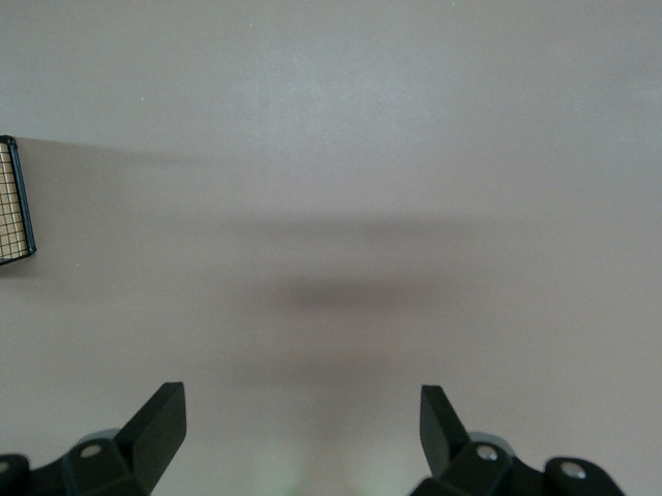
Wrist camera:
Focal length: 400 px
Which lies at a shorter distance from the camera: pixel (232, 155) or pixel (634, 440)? Pixel (232, 155).
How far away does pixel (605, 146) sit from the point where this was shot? 0.504 m.
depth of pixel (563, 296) 0.549 m.
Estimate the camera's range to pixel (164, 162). 0.518 m.
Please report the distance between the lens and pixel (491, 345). 0.567 m.
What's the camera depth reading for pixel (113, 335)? 0.573 m.
